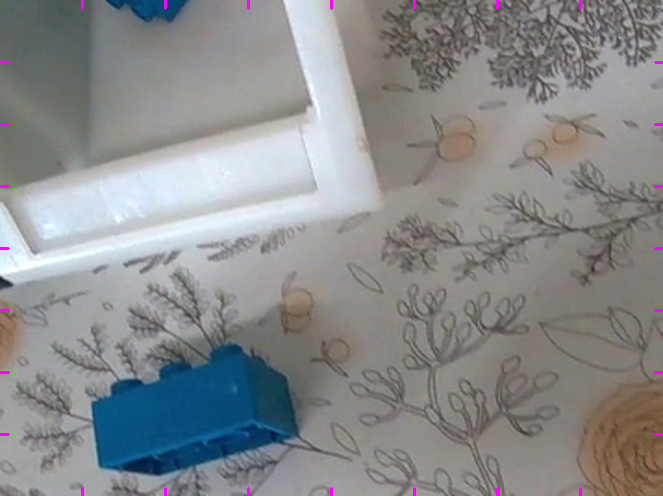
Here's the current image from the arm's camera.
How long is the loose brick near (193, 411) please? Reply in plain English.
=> Probably 0.055 metres.
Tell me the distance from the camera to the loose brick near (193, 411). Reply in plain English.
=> Looks like 0.189 metres.
